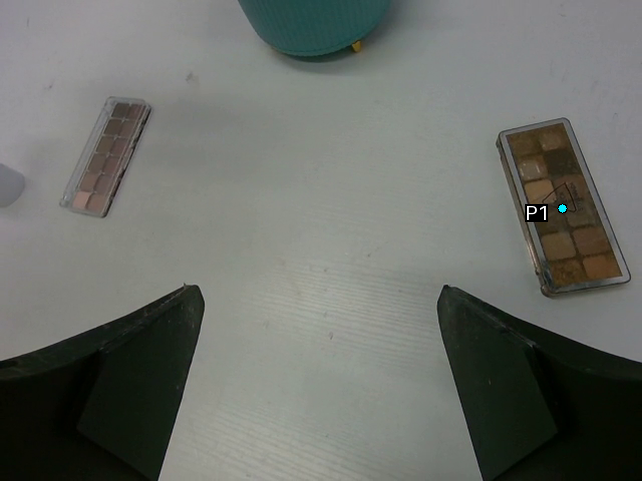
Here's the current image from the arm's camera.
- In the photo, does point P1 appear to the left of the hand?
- no
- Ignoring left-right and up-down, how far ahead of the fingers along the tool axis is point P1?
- 0.118 m along the approach axis.
